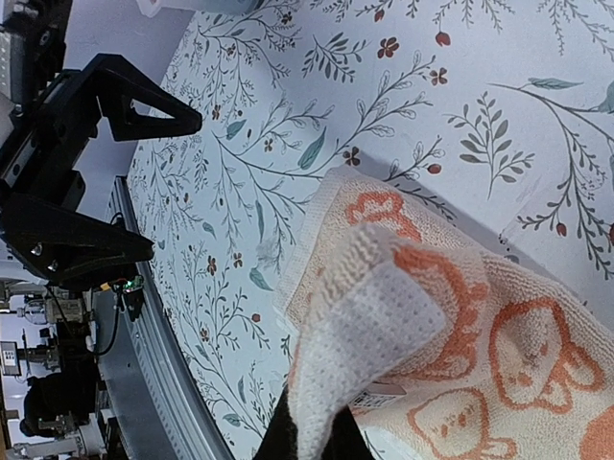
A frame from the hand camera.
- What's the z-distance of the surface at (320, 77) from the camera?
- Estimated at 22.9 cm.
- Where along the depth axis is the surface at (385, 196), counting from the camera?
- Maybe 17.0 cm.
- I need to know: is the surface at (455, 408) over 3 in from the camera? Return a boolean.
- True
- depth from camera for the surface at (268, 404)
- About 25.0 cm.
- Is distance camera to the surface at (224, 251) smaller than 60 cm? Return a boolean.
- True
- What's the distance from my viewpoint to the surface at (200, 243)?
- Somewhere near 33.3 cm.
